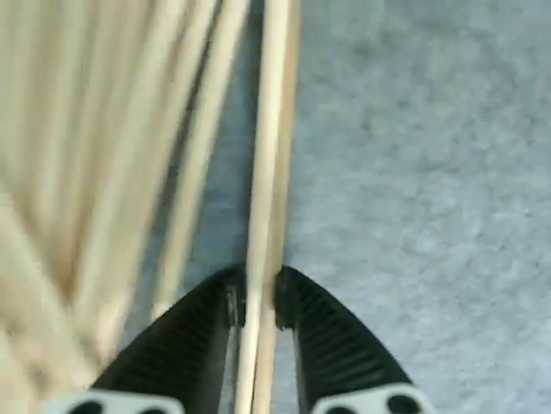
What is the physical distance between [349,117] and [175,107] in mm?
56

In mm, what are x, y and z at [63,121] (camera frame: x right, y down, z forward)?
(-66, -25, 115)

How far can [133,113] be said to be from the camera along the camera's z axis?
0.401 ft

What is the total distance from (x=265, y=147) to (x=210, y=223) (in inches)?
1.51

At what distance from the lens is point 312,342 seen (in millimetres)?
95

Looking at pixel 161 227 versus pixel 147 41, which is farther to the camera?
pixel 161 227

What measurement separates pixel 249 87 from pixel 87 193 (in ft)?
0.201

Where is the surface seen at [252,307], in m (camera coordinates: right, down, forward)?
(-0.011, 0.034, 0.131)

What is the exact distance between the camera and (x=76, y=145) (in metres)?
0.117

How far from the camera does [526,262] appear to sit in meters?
0.143

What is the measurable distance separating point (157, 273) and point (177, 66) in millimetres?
77

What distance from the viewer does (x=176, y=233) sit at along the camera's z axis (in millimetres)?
136

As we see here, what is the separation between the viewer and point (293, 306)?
111 mm

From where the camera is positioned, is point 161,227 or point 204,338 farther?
point 161,227

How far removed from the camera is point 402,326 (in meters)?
0.148

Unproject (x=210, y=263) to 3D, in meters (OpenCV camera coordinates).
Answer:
(-0.029, 0.021, 0.148)

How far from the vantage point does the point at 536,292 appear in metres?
0.147

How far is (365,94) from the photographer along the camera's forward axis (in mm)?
120

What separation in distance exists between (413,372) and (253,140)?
11.0 cm

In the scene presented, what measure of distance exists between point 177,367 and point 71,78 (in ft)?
0.281
